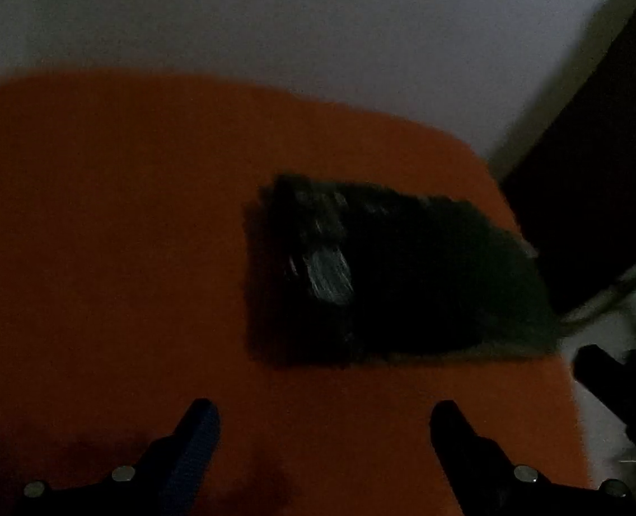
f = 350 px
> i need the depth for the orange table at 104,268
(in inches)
14.7 inches
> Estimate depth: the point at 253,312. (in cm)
40.8 centimeters
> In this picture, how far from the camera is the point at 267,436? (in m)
0.323 meters
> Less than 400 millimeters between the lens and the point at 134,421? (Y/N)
Y
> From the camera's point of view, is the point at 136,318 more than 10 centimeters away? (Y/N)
Y
